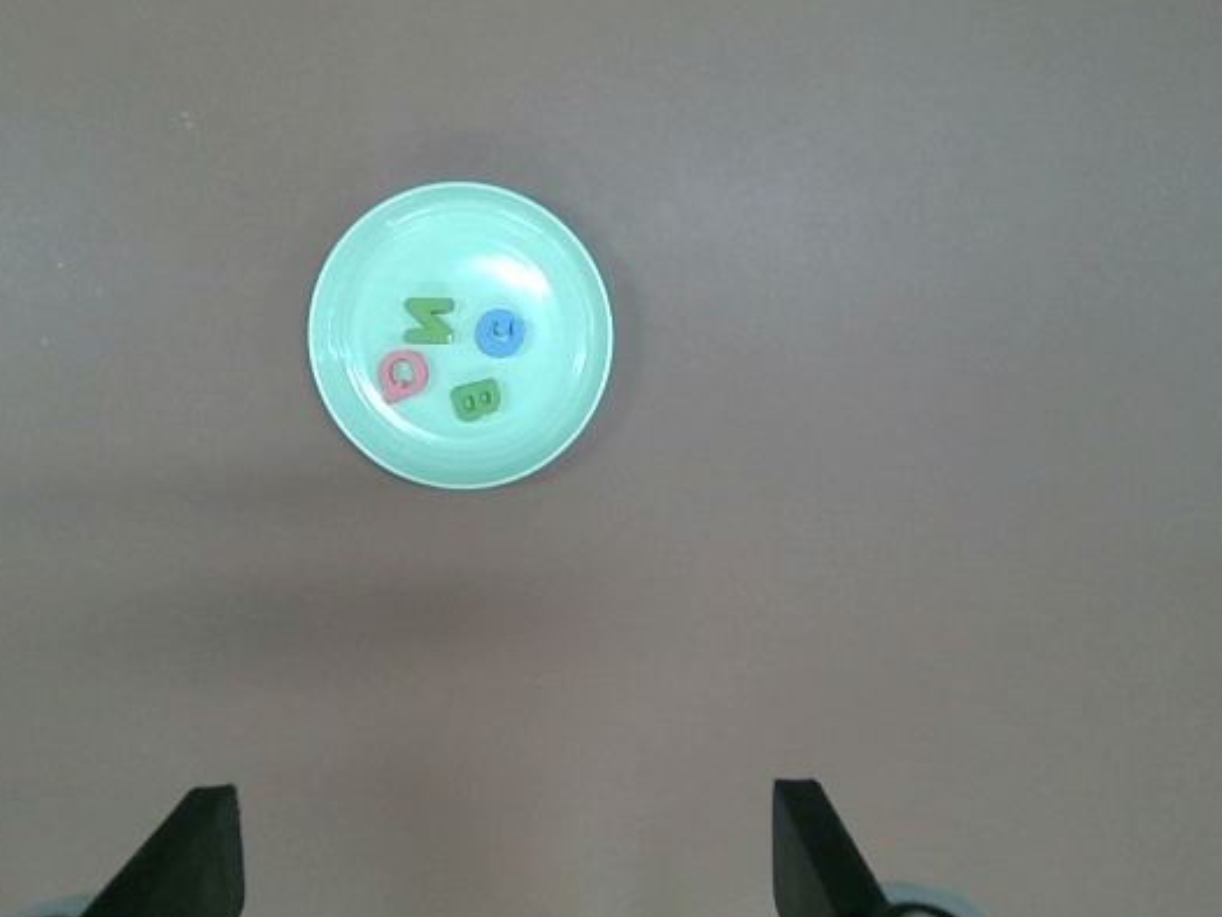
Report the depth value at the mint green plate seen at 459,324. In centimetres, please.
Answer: 60.7
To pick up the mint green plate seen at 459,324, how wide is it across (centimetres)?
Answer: 19.7
